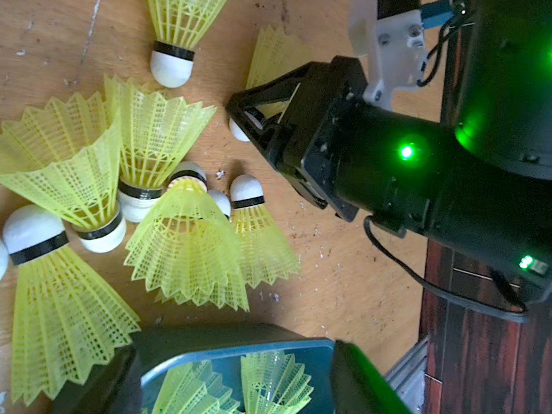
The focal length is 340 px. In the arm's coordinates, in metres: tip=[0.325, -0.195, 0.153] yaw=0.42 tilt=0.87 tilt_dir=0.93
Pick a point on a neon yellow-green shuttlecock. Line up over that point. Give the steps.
Neon yellow-green shuttlecock: at (76, 320)
Going straight down, the gripper lands at: (65, 254)
Offset right in the image ≈ -0.002 m
Offset up in the image ≈ -0.026 m
Image right, in the arm's axes = (cos(yaw), sin(yaw)) = (cos(0.42), sin(0.42)) = (0.913, 0.408)
Image up, in the arm's axes = (-sin(yaw), cos(yaw)) = (-0.408, 0.913)
Move = offset right * image right + offset up * image up = -0.002 * (0.913, 0.408) + (-0.026) * (-0.408, 0.913) = (0.009, -0.025) m
New position = tip + move = (0.325, -0.195) + (0.009, -0.025) = (0.334, -0.220) m
Length of the move = sqrt(0.009^2 + (-0.025)^2) = 0.027 m
Lined up to begin with (within 0.02 m)? 0.027 >= 0.02, so no
